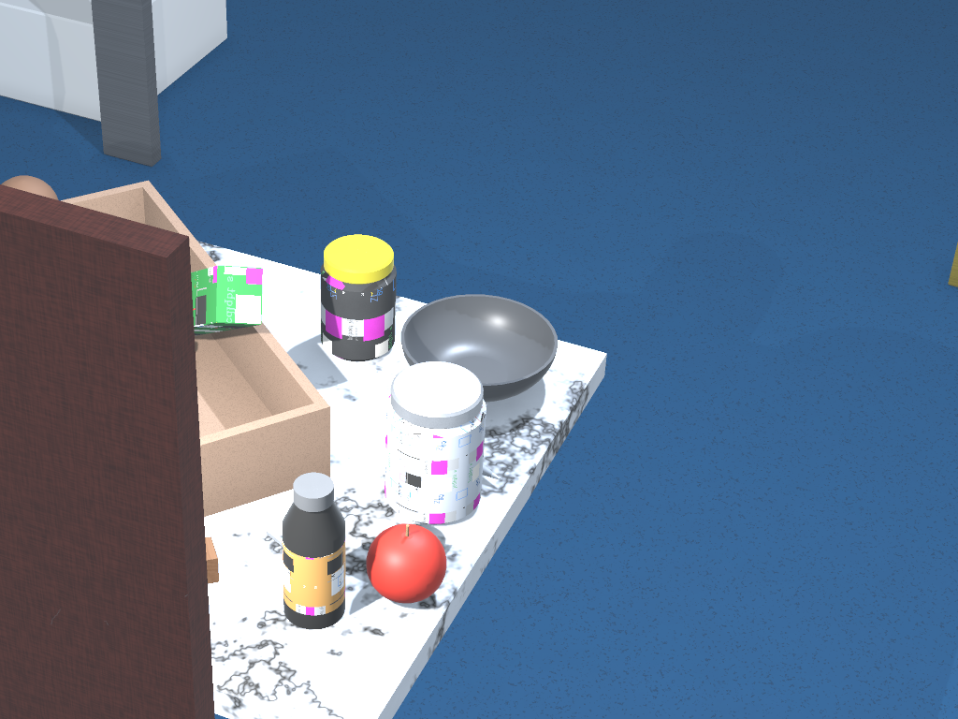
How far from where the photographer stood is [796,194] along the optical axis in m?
3.602

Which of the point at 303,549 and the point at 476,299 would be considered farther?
the point at 476,299

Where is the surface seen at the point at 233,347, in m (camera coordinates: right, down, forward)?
(-0.221, -0.011, 1.674)

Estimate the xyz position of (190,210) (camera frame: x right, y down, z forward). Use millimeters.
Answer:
(-536, -277, 3453)

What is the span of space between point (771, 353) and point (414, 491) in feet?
5.772

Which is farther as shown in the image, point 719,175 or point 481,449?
point 719,175

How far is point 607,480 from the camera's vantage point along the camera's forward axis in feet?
9.424

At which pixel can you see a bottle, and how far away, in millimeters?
(313, 554), 1376 millimeters

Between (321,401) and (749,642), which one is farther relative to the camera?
(749,642)

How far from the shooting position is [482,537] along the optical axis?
151.5 centimetres

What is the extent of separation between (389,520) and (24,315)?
2.221 ft

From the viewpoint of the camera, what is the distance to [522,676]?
2.527m

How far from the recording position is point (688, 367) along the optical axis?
3.123 m

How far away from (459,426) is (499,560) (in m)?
1.267

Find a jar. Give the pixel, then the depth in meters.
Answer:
(358, 298), 1.654 meters

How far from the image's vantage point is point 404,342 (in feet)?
5.433

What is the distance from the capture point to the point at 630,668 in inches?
100.32

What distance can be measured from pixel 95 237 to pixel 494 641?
1.806m

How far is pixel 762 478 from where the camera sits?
9.494ft
